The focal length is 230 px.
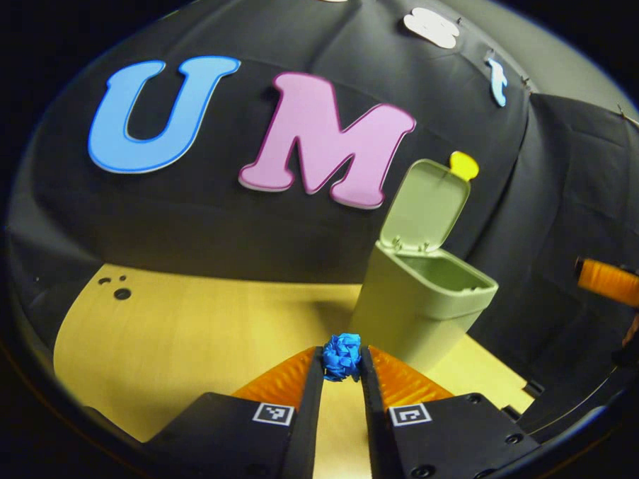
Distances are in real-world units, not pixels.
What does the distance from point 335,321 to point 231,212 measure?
0.39 metres

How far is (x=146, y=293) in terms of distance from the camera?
440 millimetres

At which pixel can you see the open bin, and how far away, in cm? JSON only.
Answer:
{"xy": [427, 299], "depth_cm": 25.5}

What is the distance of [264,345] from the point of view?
40.9 cm

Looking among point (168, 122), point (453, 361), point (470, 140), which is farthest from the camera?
point (470, 140)

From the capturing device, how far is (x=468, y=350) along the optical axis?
1.515ft

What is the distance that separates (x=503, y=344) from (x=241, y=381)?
106.9cm

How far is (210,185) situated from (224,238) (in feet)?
0.48

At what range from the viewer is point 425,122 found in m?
0.48

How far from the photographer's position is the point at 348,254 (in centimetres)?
63.1

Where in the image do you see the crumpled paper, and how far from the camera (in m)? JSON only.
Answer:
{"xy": [341, 356], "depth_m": 0.118}

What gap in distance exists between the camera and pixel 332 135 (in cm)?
44.9

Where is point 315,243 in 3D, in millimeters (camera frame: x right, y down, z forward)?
(-11, 10, 584)

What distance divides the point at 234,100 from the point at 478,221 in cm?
91.6

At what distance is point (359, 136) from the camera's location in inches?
18.26

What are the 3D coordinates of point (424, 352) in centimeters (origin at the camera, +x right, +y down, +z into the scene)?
(16.6, 20.8, 29.4)

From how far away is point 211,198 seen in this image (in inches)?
17.83

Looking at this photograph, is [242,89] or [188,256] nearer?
[242,89]

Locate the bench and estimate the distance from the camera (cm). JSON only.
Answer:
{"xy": [183, 327], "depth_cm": 38.6}

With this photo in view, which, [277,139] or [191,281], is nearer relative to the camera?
[277,139]
